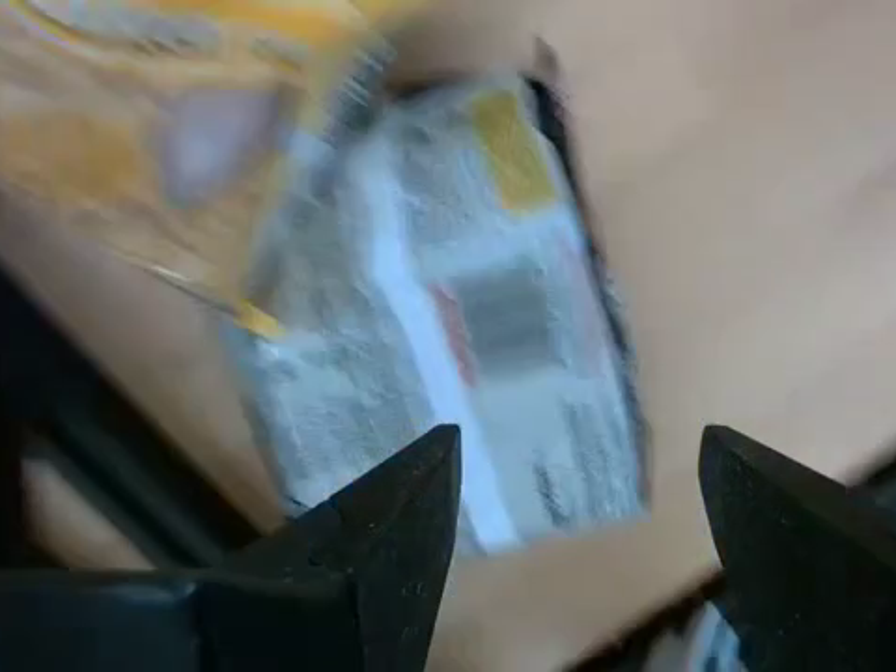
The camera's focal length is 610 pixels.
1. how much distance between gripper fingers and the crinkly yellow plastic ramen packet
14.4 centimetres from the fingertips.
